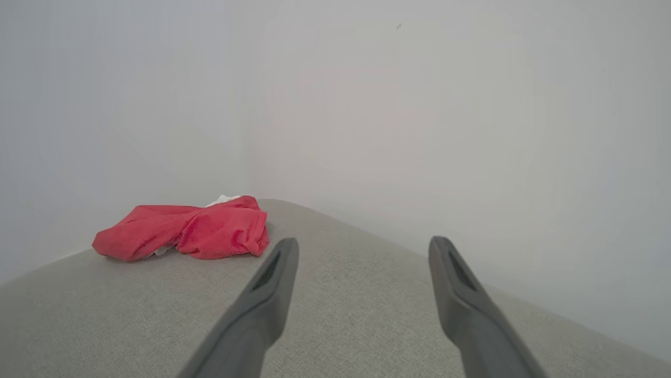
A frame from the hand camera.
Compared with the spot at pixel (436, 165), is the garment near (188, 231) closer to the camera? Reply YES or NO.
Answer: YES
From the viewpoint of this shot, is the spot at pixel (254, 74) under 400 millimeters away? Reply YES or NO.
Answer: NO
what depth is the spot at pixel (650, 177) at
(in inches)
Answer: 14.9 inches from the camera.
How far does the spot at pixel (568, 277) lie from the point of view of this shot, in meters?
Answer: Maybe 0.473 meters.
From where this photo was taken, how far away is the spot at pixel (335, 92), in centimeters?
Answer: Depth: 68.9 centimeters.
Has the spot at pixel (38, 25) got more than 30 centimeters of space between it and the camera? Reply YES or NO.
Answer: YES
